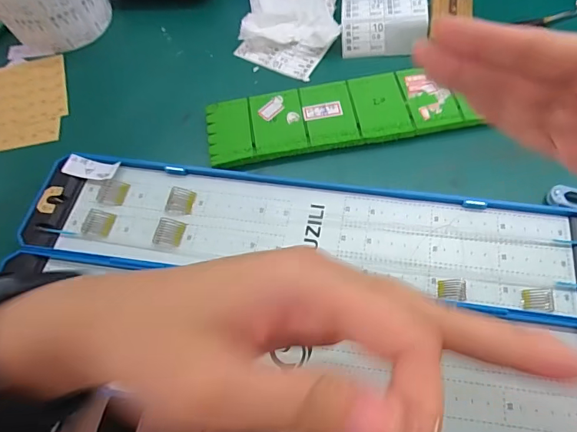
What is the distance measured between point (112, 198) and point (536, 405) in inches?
13.74

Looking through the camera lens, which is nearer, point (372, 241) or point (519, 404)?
point (519, 404)

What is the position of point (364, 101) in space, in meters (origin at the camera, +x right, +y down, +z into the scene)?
(0.070, -0.104, 0.369)

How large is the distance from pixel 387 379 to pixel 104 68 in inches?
17.04

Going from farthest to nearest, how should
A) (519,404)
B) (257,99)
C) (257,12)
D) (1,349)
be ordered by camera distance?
(257,12), (257,99), (519,404), (1,349)

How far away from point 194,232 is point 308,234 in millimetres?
91

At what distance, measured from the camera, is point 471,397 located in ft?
0.848

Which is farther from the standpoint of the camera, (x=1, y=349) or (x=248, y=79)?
(x=248, y=79)

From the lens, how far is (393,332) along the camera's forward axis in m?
0.111

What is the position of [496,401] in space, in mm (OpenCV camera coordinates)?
(134, 120, 255)

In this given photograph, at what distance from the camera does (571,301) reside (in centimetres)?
27.5

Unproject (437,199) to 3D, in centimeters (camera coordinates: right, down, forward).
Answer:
(12.1, -1.4, 32.3)

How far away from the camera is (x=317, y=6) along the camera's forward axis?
0.431 meters

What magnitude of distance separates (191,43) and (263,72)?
0.088 metres

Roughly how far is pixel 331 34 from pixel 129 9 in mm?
231

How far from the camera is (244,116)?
37.7cm

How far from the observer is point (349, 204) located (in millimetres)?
334

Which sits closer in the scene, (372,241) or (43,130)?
(372,241)

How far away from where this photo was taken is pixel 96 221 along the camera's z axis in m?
0.353

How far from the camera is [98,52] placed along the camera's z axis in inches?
17.90

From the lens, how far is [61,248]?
350 mm

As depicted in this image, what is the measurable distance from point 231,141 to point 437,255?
0.649ft

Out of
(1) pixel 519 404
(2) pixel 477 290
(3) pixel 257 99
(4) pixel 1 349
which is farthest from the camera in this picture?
(3) pixel 257 99
